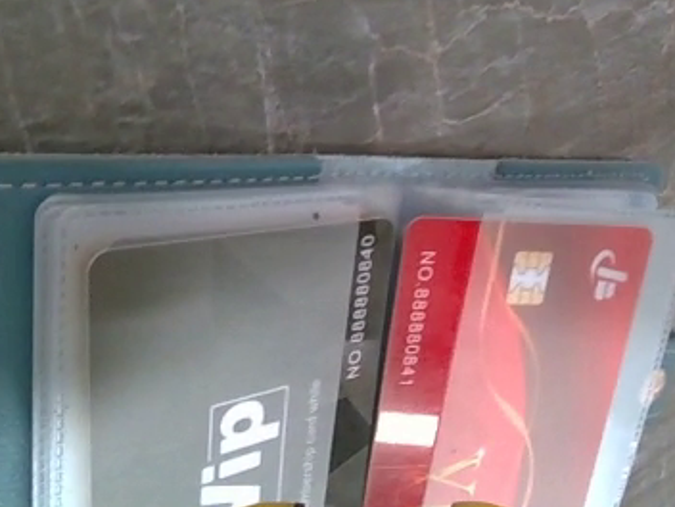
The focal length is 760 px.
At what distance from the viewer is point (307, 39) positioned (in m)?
0.122

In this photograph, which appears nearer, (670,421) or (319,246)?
(319,246)

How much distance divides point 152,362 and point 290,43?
0.177 ft

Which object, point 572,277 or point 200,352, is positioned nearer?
point 200,352

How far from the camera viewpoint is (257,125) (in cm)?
12.2

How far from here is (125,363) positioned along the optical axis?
11.0cm

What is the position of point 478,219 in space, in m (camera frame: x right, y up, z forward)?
(0.025, 0.006, 0.135)

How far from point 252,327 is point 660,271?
87mm

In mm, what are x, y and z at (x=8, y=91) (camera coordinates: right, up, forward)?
(-43, 21, 100)

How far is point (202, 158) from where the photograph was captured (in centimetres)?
11.6

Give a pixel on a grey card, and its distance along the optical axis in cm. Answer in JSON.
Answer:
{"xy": [209, 352], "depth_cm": 11.6}

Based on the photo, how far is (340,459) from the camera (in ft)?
0.460

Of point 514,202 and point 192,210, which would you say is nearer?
point 192,210

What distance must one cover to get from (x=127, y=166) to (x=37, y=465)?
0.046m

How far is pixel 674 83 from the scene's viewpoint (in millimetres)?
183

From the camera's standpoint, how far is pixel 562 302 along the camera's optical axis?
0.486 ft

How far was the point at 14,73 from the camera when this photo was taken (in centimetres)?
10.0
